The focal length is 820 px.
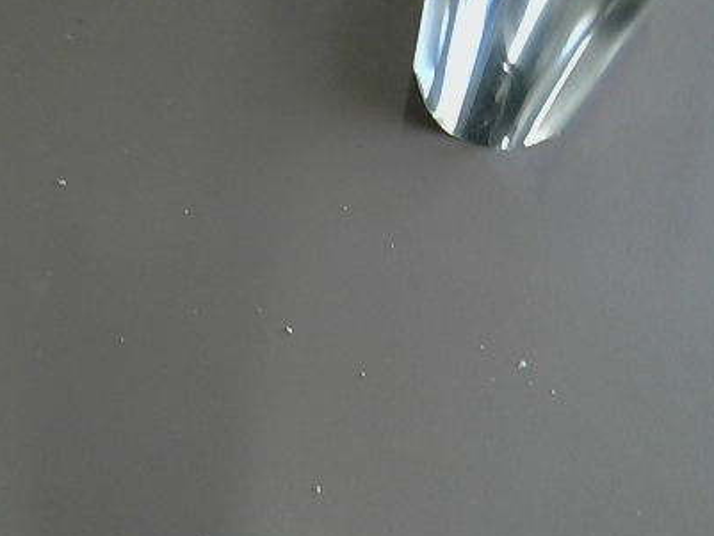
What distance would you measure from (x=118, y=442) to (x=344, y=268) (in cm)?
12.4

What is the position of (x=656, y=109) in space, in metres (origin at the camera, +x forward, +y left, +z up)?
(0.370, -0.132, 0.070)

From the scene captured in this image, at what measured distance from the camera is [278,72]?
36.4cm

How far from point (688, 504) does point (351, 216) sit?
193 mm

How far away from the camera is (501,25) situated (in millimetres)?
350

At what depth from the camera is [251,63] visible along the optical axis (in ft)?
1.195

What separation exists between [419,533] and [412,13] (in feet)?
0.748

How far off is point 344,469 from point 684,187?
7.62 inches

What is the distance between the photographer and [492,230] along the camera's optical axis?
364mm

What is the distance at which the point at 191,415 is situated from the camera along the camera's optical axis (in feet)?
1.161

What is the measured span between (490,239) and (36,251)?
0.199 metres

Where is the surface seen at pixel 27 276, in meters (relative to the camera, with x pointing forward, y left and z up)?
(0.355, 0.144, -0.004)

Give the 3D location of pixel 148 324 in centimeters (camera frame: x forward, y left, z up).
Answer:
(35.6, 9.1, -2.5)

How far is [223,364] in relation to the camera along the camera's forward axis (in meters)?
0.356

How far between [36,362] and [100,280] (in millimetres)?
45

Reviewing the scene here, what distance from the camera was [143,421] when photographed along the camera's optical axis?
1.158 ft

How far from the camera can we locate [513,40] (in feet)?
1.150

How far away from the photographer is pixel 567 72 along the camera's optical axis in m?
0.351
